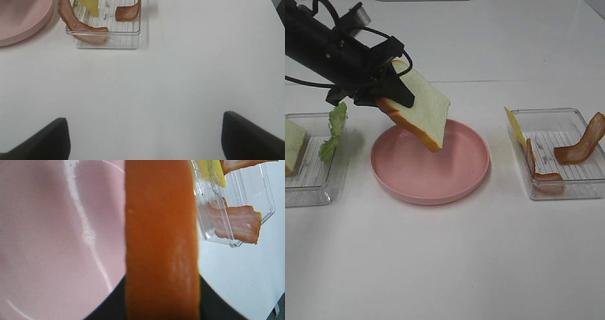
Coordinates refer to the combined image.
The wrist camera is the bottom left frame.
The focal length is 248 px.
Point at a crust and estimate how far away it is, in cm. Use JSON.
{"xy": [161, 233], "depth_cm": 6.5}
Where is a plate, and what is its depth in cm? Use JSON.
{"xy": [45, 238], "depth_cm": 21.3}
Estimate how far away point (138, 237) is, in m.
0.065
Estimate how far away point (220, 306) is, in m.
0.081
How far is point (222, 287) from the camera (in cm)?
38.8
